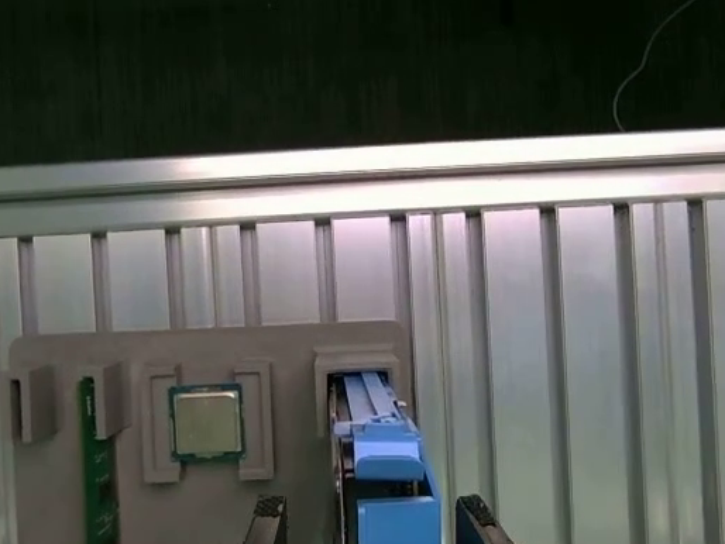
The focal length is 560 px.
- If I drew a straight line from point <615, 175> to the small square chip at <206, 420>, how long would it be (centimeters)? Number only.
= 24.7
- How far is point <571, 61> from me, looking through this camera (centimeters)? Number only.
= 111.2
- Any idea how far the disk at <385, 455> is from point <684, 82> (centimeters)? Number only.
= 125.6
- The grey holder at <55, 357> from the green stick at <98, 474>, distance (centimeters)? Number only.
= 6.3
